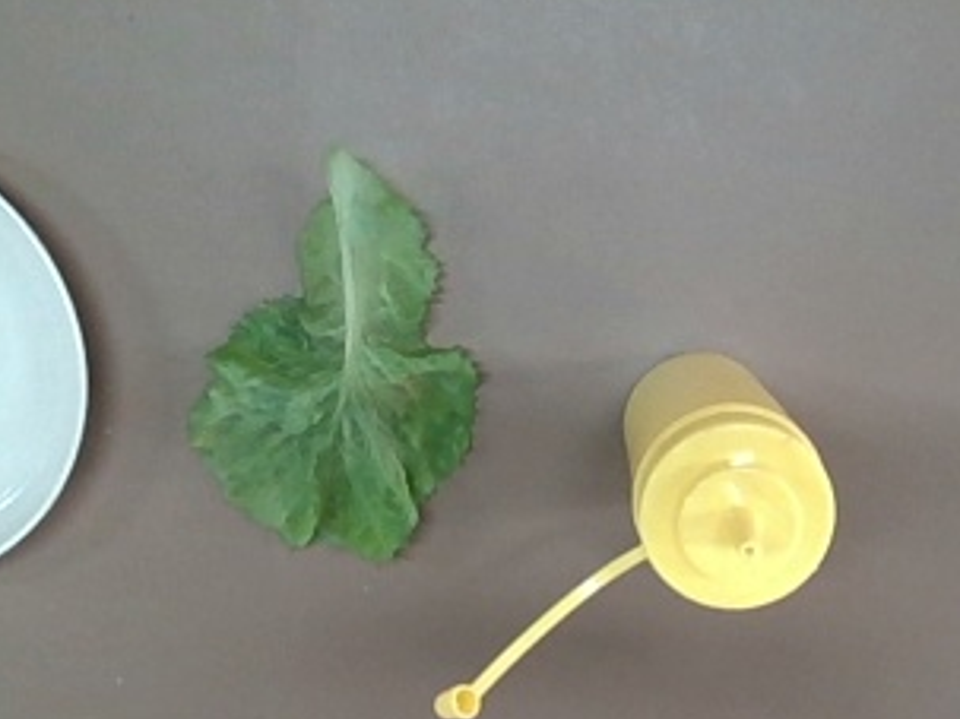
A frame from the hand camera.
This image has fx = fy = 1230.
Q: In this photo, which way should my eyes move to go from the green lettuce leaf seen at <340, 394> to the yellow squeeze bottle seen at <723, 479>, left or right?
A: right
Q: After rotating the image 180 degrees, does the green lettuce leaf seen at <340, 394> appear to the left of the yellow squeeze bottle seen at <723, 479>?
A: no
